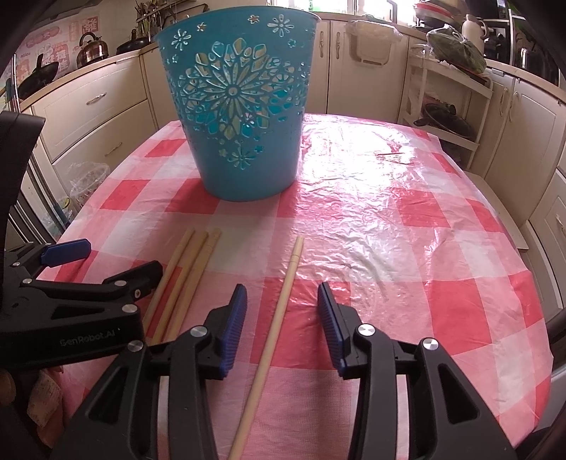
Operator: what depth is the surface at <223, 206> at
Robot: About 7.4 inches
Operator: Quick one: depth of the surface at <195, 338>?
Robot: About 2.8 inches
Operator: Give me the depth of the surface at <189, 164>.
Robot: About 9.5 inches
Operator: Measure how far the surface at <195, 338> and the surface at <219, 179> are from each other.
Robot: About 5.4 inches
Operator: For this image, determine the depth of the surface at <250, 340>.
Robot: About 4.3 inches
